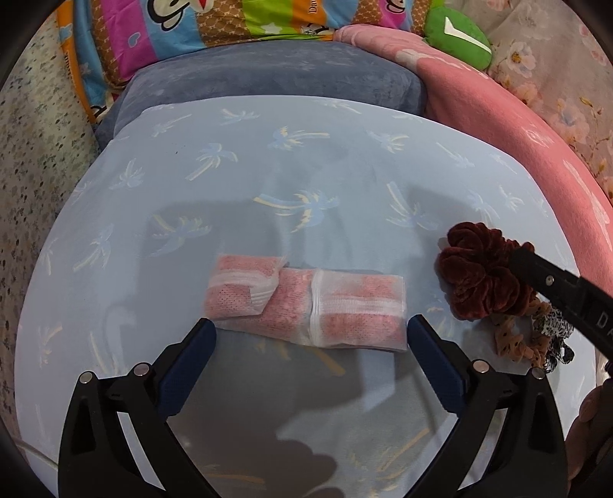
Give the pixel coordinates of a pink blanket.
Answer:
[498, 126]

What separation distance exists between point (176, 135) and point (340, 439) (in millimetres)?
296

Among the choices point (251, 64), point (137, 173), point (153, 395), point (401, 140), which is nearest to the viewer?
point (153, 395)

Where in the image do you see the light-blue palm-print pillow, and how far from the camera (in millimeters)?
(306,172), 177 millimeters

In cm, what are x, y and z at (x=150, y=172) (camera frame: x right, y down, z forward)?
(-14.8, -7.1, 17.1)

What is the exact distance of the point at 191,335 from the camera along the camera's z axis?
89mm

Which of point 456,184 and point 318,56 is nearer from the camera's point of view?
point 456,184

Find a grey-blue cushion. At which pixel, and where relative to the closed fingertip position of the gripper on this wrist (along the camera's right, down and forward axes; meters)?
[268, 77], offset (-0.076, -0.339, 0.197)

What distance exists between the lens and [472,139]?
0.863 feet

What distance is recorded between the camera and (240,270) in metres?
0.118

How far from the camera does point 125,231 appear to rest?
0.138m

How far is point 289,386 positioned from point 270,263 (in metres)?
0.065

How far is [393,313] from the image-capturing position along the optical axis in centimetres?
11.1

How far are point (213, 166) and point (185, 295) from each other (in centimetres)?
11.3

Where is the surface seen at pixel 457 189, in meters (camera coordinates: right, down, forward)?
(0.139, -0.058, 0.189)

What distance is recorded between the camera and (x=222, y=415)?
90 millimetres

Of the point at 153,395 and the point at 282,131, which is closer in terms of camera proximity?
the point at 153,395

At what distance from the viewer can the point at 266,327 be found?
10.8 centimetres

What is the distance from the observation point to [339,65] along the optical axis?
402mm

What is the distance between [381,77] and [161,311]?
1.911 ft
